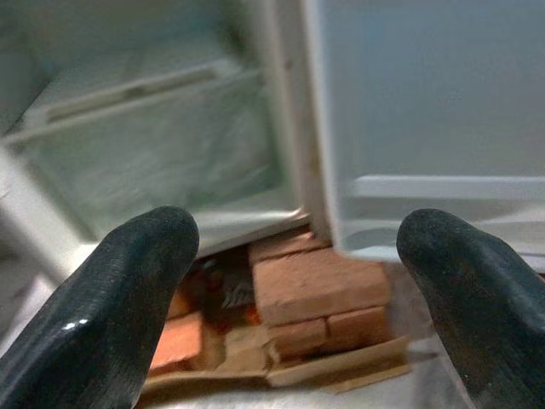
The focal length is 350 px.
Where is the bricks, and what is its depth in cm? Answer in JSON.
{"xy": [318, 290], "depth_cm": 52.9}
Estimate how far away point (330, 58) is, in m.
0.298
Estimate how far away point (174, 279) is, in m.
0.090
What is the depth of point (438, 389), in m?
0.575
